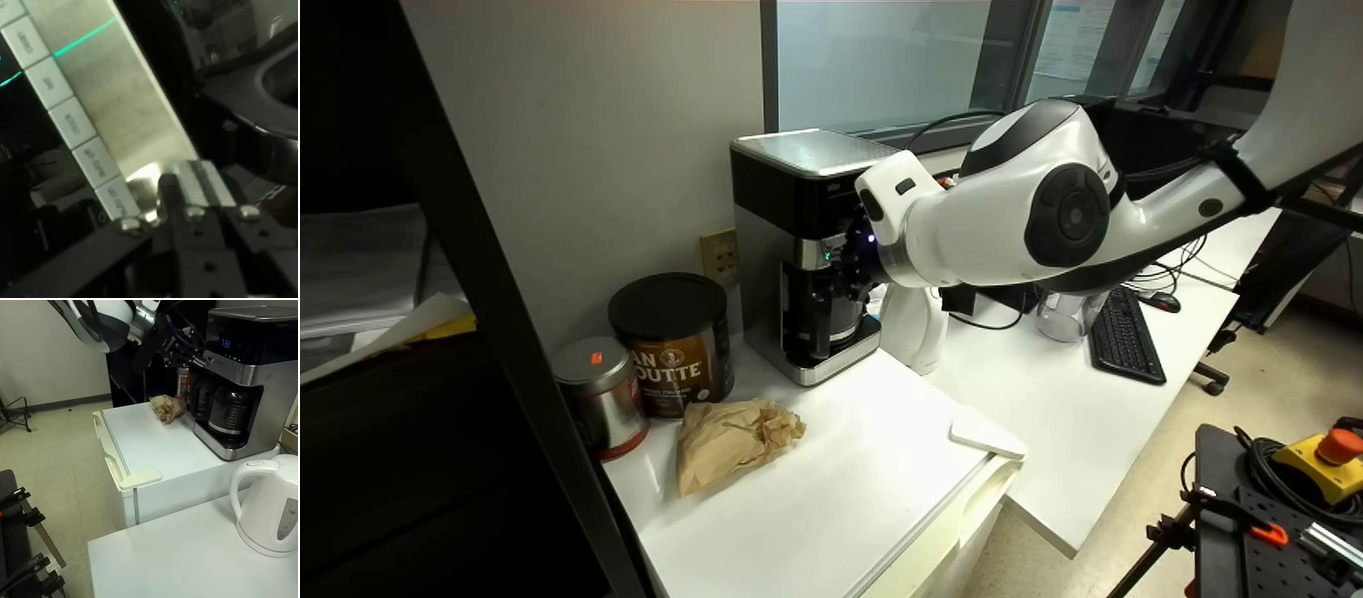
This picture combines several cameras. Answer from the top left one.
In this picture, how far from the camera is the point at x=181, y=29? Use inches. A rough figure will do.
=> About 9 in.
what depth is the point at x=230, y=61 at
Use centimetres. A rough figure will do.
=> About 24 cm.
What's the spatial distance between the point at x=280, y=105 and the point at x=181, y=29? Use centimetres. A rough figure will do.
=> About 6 cm.
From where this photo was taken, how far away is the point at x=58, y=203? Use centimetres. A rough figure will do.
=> About 16 cm.
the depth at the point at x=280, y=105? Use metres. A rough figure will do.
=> About 0.21 m.
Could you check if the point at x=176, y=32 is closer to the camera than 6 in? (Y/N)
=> N.
